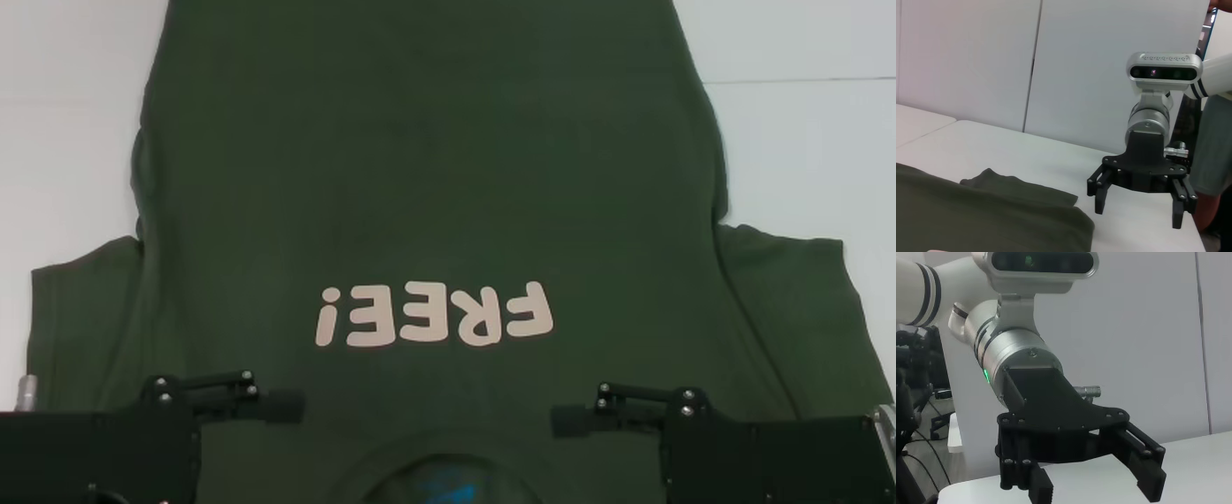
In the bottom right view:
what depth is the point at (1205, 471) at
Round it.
About 0.71 m
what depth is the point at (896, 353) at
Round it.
About 1.50 m
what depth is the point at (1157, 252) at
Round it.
About 0.82 m
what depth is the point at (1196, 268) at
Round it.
About 0.83 m
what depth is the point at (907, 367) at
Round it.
About 1.52 m
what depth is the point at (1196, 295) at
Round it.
About 0.84 m
